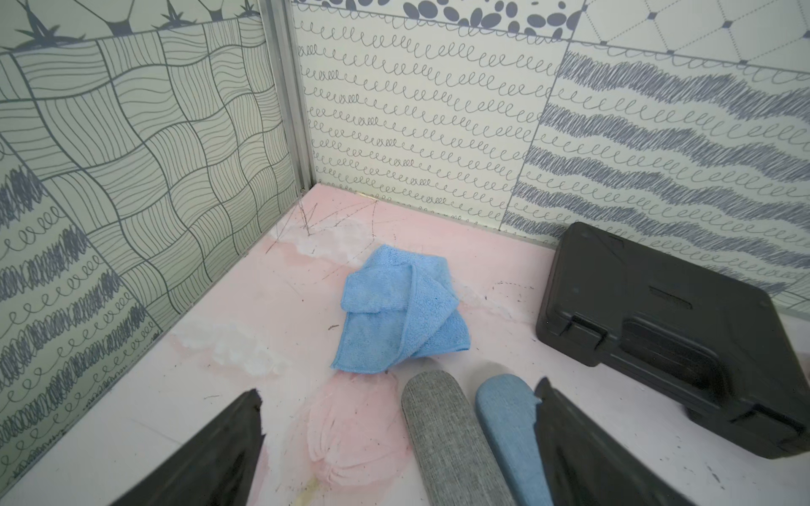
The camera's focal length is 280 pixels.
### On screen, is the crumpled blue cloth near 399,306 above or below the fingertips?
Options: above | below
above

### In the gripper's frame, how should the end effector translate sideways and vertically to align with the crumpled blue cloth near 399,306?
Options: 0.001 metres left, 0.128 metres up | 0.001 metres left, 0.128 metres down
0.001 metres left, 0.128 metres down

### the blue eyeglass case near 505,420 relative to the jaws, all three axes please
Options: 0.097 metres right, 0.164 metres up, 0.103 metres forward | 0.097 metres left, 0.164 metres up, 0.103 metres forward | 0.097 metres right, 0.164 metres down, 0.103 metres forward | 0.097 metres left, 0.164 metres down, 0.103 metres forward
0.097 metres right, 0.164 metres down, 0.103 metres forward

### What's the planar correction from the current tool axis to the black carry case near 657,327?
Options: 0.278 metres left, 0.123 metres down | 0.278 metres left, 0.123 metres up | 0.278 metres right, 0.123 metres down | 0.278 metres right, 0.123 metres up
0.278 metres right, 0.123 metres down

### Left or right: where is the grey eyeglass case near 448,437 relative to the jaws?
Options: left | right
right

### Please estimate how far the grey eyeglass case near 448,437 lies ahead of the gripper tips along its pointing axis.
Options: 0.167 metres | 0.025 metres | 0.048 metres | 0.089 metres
0.089 metres

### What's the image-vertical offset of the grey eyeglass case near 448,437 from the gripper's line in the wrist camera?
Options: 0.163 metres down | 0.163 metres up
0.163 metres down

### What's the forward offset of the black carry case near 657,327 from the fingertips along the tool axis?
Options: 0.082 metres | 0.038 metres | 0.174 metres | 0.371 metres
0.174 metres

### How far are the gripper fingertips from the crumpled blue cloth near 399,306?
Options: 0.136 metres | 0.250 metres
0.250 metres

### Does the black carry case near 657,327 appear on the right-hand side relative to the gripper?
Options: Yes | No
Yes

